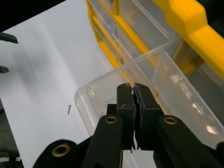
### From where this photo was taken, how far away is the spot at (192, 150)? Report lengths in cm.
Approximately 5.0 cm.

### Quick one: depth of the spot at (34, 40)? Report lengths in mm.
Somewhere near 523 mm.

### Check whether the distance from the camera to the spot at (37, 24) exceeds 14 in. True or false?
True.

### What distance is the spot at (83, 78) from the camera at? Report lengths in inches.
The camera is 17.6 in from the spot at (83, 78).

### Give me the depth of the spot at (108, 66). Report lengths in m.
It's roughly 0.451 m from the lens.

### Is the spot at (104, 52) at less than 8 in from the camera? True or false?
False.

